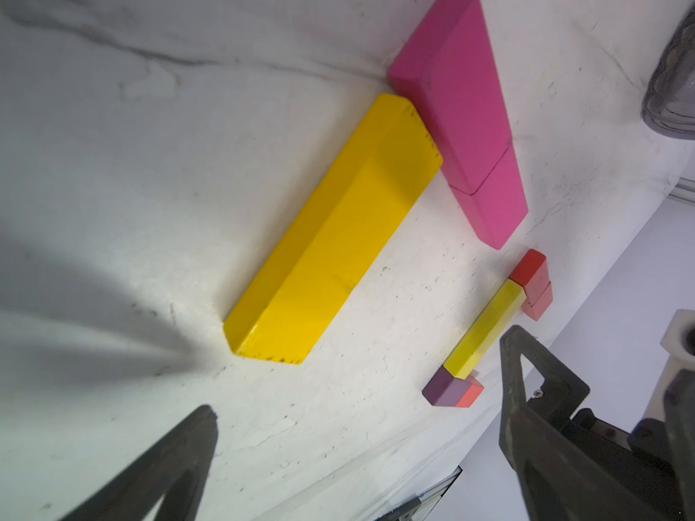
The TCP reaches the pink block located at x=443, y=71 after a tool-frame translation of 2.3 cm to the right, 9.5 cm up and 3.7 cm forward.
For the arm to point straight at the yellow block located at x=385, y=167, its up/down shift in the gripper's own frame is 7.0 cm up.
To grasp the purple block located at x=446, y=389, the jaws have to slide right.
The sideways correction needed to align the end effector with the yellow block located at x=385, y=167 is 0.6 cm to the right.
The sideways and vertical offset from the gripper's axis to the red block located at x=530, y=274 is 13.3 cm to the right and 3.0 cm down.
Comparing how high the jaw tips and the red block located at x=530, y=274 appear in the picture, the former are lower.
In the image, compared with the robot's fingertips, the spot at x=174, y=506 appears lower.
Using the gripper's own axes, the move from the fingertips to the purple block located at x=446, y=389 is 6.6 cm to the right, 11.2 cm down and 10.7 cm forward.
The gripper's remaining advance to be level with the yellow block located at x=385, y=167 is 3.1 cm.
